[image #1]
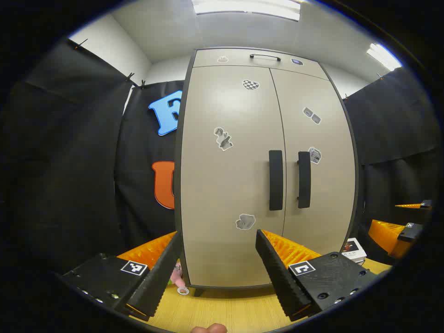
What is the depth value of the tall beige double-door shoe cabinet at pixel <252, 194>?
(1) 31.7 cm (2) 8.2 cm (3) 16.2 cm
(1) 31.7 cm
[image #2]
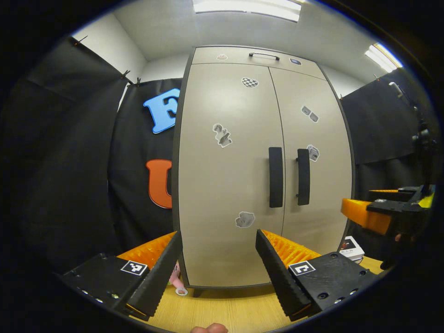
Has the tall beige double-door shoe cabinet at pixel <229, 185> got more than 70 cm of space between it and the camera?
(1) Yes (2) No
(2) No
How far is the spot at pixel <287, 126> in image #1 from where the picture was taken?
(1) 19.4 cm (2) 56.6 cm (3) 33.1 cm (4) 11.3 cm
(3) 33.1 cm
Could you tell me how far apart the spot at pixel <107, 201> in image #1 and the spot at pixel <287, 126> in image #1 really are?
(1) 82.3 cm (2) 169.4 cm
(1) 82.3 cm
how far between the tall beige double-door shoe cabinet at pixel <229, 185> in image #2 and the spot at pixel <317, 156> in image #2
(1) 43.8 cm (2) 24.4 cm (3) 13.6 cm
(2) 24.4 cm
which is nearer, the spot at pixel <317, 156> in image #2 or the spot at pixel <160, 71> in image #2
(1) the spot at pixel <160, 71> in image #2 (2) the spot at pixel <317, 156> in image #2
(2) the spot at pixel <317, 156> in image #2
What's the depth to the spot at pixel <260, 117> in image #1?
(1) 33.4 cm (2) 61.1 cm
(1) 33.4 cm
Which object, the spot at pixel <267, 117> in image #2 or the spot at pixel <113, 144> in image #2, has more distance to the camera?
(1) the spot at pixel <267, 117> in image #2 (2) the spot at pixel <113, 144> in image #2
(2) the spot at pixel <113, 144> in image #2
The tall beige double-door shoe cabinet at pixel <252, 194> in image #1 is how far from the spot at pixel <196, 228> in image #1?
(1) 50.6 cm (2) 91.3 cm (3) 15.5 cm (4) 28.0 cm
(3) 15.5 cm
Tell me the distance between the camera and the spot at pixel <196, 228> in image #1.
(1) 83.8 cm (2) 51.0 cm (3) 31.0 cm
(3) 31.0 cm
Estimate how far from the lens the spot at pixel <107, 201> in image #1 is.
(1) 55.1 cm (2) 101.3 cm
(1) 55.1 cm
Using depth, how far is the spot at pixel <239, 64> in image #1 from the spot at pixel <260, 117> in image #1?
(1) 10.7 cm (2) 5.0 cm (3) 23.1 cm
(3) 23.1 cm
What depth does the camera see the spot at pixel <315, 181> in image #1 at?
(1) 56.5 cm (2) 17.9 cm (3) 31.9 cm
(3) 31.9 cm
